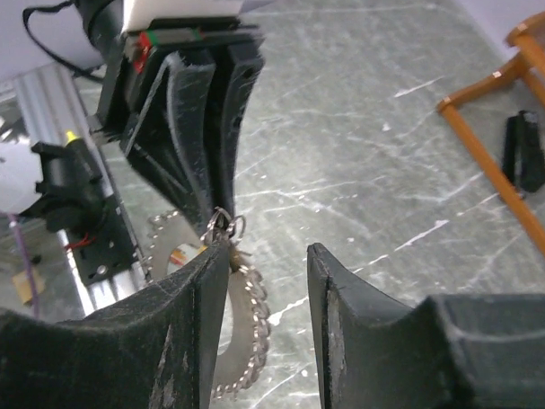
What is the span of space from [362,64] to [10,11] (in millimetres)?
555

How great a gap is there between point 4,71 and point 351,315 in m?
0.741

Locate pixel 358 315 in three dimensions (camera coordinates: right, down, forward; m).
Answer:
(0.017, 0.021, 0.067)

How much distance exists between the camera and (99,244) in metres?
0.511

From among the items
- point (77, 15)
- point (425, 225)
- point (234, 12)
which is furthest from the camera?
point (77, 15)

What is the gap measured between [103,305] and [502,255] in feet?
1.910

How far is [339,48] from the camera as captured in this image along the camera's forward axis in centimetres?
63.6

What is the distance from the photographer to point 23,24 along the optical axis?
0.544 metres

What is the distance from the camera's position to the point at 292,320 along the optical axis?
48.7 centimetres

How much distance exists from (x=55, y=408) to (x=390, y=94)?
0.645m

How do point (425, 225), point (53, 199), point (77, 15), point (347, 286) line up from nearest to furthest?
point (347, 286) → point (53, 199) → point (425, 225) → point (77, 15)

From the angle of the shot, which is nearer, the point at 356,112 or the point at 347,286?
the point at 347,286

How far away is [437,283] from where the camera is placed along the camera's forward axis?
0.503 meters

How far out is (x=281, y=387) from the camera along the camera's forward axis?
0.460 meters

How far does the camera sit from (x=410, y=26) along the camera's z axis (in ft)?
2.148

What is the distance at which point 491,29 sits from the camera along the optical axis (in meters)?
0.641

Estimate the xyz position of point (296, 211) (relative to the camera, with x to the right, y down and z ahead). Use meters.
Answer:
(0.037, 0.011, 0.537)

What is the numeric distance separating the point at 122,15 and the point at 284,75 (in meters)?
0.457

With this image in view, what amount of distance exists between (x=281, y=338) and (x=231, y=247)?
29.9 centimetres

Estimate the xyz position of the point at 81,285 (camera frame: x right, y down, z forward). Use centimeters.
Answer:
(-26.9, 11.4, 50.0)

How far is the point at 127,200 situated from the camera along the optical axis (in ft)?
1.780

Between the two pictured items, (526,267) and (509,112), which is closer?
(526,267)

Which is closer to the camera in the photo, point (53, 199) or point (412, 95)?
point (53, 199)
